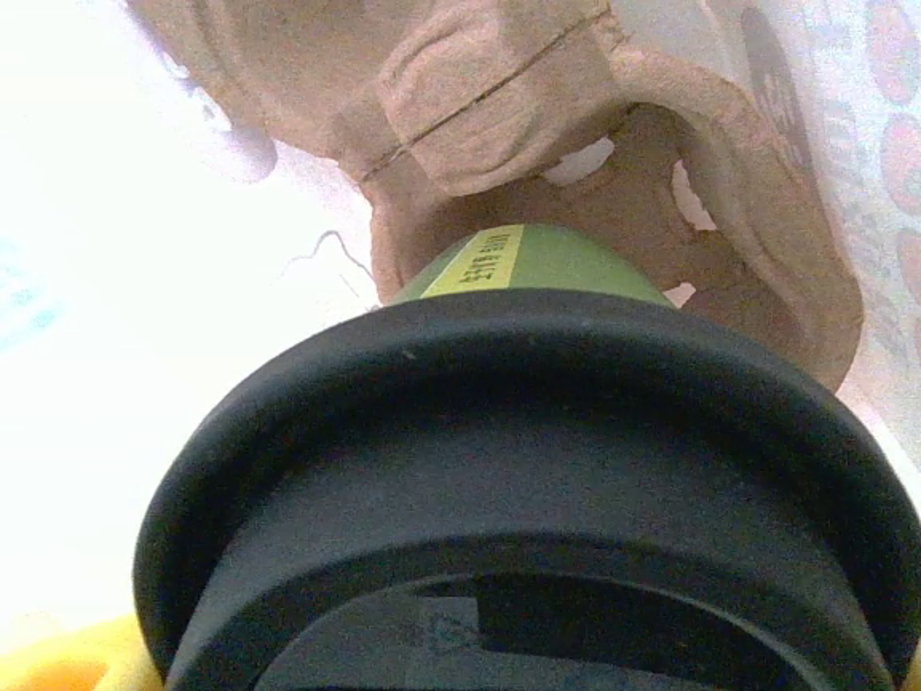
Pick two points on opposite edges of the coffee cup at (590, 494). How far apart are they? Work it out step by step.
True size ≈ 8.0 cm
Edges: (155, 494), (905, 494)
Size in the image = 905 - 155 = 750 px
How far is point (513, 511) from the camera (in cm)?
5.6
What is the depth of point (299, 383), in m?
0.063
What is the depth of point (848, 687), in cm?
5.8
